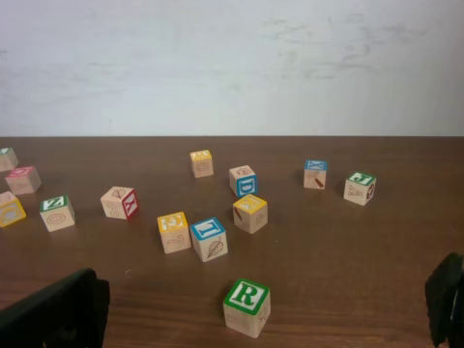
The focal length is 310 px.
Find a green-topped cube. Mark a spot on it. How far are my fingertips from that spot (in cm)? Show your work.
Where the fingertips would meet: pixel (252, 288), depth: about 9.5 cm
Green-topped cube: pixel (248, 299), depth: about 25.7 cm
Ahead = object depth - fingertip depth = 25.7 - 9.5 = 16.2 cm
Right of the fingertips: about -0.4 cm
Down from the fingertips: about 6.9 cm
Total distance = sqrt(ahead^2 + right^2 + down^2) = sqrt(16.2^2 + (-0.4)^2 + 6.9^2) = 17.6 cm
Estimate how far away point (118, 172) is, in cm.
51.8
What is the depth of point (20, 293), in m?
0.308
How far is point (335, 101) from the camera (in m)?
0.583
